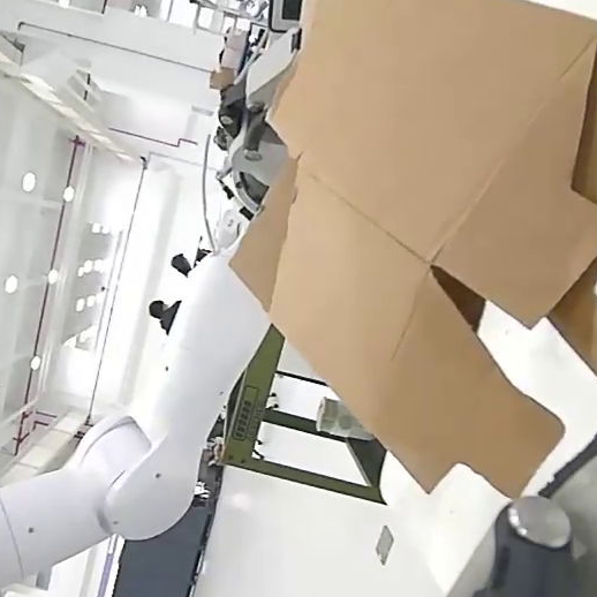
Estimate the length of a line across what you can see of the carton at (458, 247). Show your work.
Physical span ≈ 15.1 cm
Opposite edges: (375, 435), (564, 12)
Apparent span = √((564 - 375)² + (435 - 12)²) = 463 px
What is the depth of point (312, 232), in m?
0.23
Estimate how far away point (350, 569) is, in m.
2.33
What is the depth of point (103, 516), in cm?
56.3
